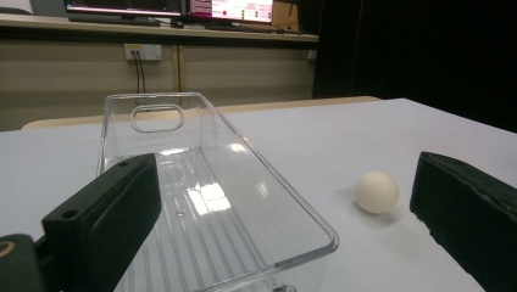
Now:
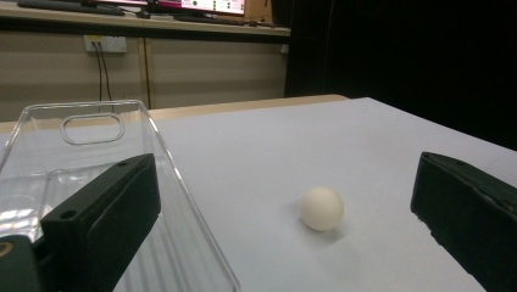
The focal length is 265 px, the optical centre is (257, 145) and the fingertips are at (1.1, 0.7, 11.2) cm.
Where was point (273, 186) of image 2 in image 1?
[323, 175]
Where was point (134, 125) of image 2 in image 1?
[193, 116]
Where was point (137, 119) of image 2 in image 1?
[196, 110]
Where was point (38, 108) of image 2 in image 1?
[114, 99]
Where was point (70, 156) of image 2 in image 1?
[136, 143]
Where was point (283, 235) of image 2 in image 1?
[339, 217]
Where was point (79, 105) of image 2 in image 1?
[149, 96]
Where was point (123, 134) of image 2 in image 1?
[182, 124]
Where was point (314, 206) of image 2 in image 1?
[369, 190]
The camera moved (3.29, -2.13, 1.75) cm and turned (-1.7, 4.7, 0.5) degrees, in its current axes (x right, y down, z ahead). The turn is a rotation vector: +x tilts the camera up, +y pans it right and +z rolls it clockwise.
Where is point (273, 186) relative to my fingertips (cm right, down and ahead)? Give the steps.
Match in image 1: (323, 175)
Lens distortion: small
With the camera's turn undone = (323, 175) rotated by (1.7, -4.7, -0.5) degrees = (300, 166)
Shift in x = 300 − 273 = 27 px
Pixels from centre = 300 − 257 = 43 px
Depth = (focal length × move right − pixels from centre × move ahead) ÷ shift = (265 × 3.29 − 43 × 1.75) ÷ 27 = (871.85 − 75.25) ÷ 27 = 796.6 ÷ 27 = 29.5 cm
Right of the camera = (x − centre x) × depth ÷ focal length = (273 − 257) × 29.5 ÷ 265 = 1.8 cm
Down from the camera = (y − centre y) × depth ÷ focal length = (186 − 145) × 29.5 ÷ 265 = 4.6 cm
Offset = (right, down, depth) − fingertips = (1.8, 4.6, 29.5) − (1.1, 0.7, 11.2) = (0.7, 3.9, 18.3) cm
Would closing now pinch that exact spot? no
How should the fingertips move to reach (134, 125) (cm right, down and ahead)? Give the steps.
Match in image 1: (193, 116)
Lens distortion: small
With the camera's turn undone = (193, 116) rotated by (1.7, -4.7, -0.5) degrees = (169, 108)
Shift in x = 169 − 134 = 35 px
Pixels from centre = 169 − 257 = -88 px
Depth = (focal length × move right − pixels from centre × move ahead) ÷ shift = (265 × 3.29 − (-88) × 1.75) ÷ 35 = (871.85 − (-154)) ÷ 35 = 1025.85 ÷ 35 = 29.3 cm
Right of the camera = (x − centre x) × depth ÷ focal length = (134 − 257) × 29.3 ÷ 265 = -13.6 cm
Down from the camera = (y − centre y) × depth ÷ focal length = (125 − 145) × 29.3 ÷ 265 = -2.2 cm
Offset = (right, down, depth) − fingertips = (-13.6, -2.2, 29.3) − (1.1, 0.7, 11.2) = (-14.7, -2.9, 18.1) cm
Would closing now pinch that exact spot? no
